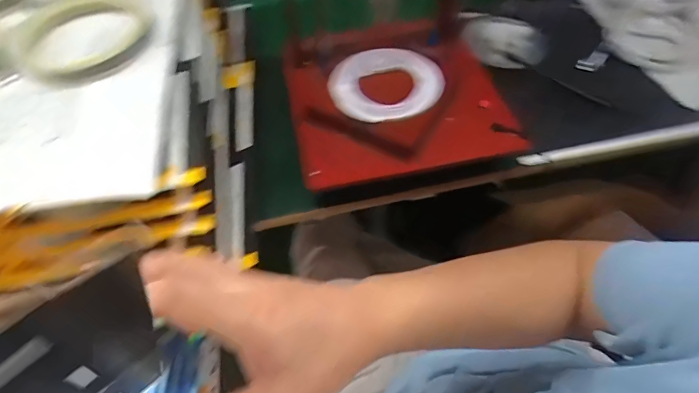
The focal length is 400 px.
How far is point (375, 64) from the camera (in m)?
0.519
